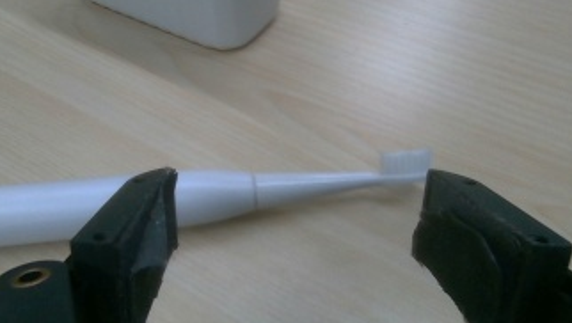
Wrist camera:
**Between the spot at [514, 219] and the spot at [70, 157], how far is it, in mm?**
188 mm.

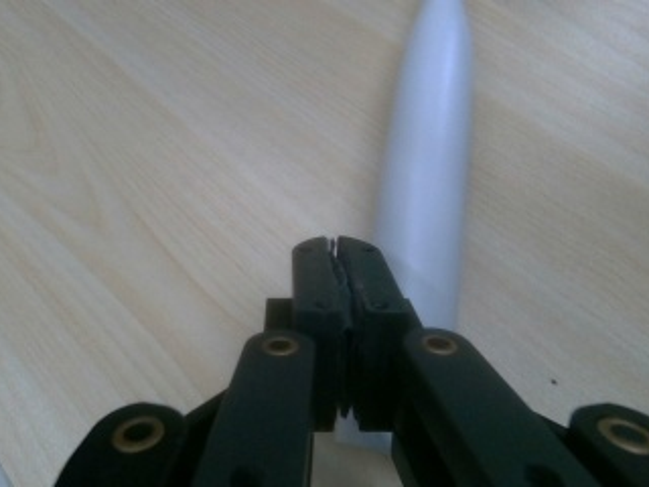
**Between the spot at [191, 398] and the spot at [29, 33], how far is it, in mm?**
176 mm.

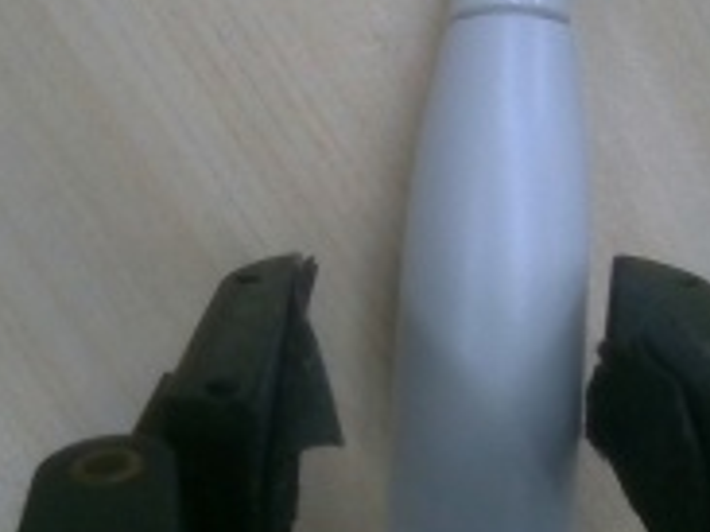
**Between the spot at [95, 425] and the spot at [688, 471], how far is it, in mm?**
84 mm.

